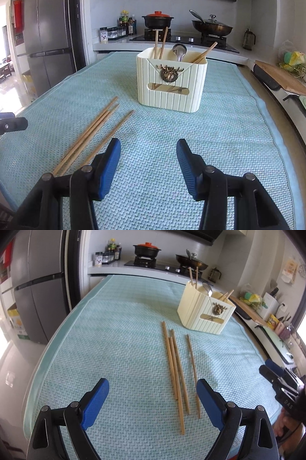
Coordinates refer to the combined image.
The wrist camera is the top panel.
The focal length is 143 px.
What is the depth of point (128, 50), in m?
0.85
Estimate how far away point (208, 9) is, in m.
1.00
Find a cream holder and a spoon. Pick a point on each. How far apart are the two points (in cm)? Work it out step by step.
Cream holder: pixel (171, 79), depth: about 30.1 cm
Spoon: pixel (179, 51), depth: about 37.2 cm
Offset in the image plane: about 10.1 cm
Depth offset = 37.2 - 30.1 = 7.1 cm
Total distance = sqrt(offset in the image plane^2 + depth offset^2) = sqrt(10.1^2 + 7.1^2) = 12.3 cm
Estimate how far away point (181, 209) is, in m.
0.15
